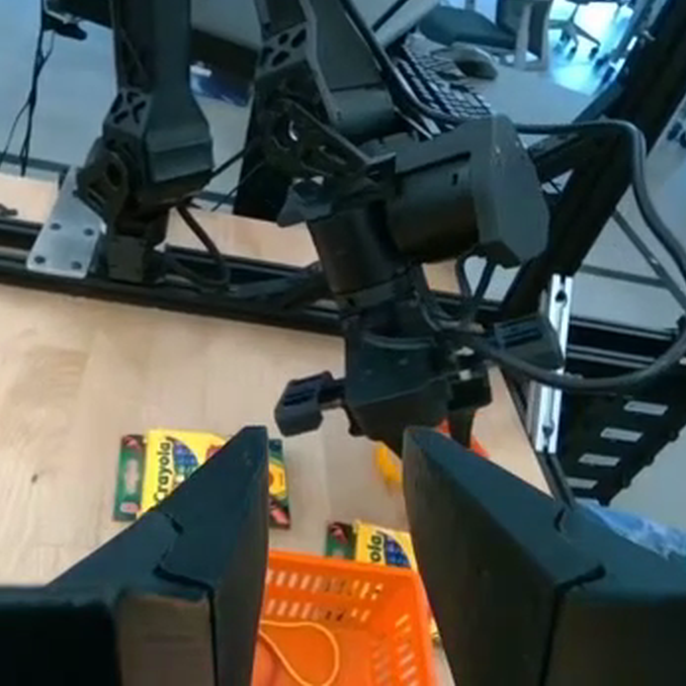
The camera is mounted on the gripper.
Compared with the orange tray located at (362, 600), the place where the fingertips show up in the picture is higher.
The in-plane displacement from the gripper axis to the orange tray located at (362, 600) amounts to 4.1 cm right and 21.7 cm down.
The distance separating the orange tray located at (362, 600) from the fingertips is 29.8 cm.
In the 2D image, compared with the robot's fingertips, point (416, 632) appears lower.
